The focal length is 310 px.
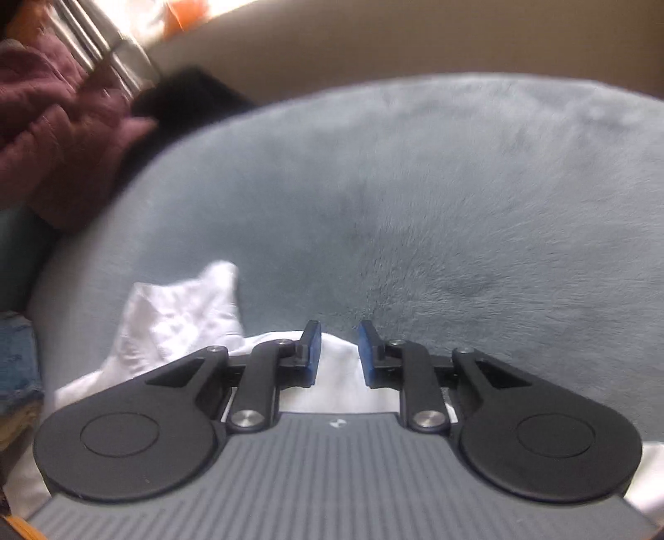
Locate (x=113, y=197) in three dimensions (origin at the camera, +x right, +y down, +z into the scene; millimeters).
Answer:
(-468, -137, 512)

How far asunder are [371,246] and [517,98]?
269 millimetres

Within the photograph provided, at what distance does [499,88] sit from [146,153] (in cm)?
66.0

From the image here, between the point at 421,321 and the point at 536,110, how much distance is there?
0.28 meters

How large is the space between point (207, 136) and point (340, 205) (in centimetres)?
35.2

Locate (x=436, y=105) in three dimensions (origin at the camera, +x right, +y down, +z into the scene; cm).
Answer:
(11.6, -18.8, 32.2)

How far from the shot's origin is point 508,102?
290 millimetres

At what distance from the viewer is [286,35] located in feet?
2.91

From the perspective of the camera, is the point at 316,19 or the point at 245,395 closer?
the point at 245,395

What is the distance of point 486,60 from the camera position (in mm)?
772

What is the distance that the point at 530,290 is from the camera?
0.18m

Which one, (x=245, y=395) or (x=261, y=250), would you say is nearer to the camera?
(x=245, y=395)

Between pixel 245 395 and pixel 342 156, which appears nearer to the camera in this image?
pixel 245 395

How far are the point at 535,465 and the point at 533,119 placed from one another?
0.35 meters

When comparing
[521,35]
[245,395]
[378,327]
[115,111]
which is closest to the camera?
[245,395]

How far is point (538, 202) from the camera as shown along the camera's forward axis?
0.21m

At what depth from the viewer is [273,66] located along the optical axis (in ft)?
3.29

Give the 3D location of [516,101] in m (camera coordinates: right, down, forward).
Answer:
(0.212, -0.192, 0.287)

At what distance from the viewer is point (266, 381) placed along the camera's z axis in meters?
0.07

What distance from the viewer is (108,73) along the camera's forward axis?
469 mm

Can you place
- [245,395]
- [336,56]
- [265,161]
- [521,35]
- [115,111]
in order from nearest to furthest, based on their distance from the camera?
[245,395] < [265,161] < [115,111] < [521,35] < [336,56]

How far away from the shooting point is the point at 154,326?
266 mm
